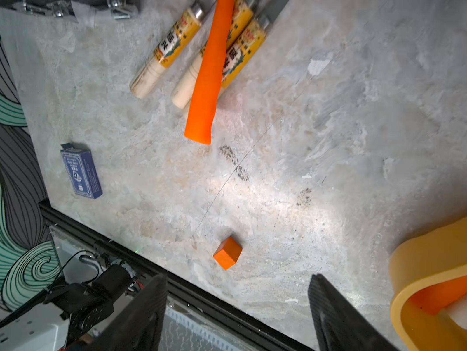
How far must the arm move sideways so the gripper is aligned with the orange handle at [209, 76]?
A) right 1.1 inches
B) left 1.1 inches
B)
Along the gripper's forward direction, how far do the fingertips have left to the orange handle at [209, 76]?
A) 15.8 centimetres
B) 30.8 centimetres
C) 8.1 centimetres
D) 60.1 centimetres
A)
